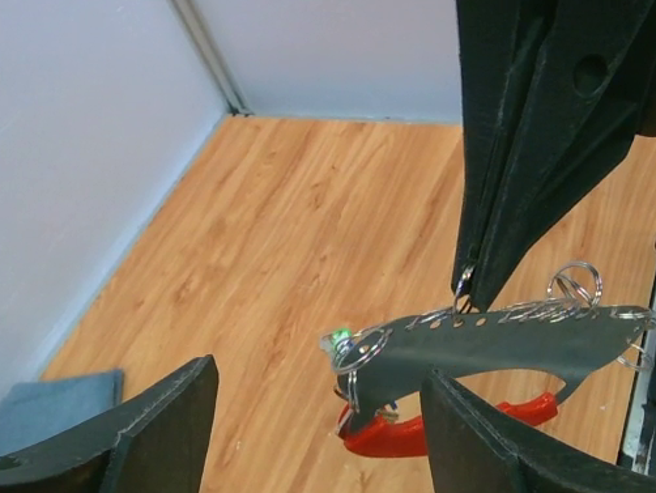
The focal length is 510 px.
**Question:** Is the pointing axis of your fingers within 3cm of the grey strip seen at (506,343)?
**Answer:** No.

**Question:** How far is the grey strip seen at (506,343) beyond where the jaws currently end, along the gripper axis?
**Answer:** 3.0cm.

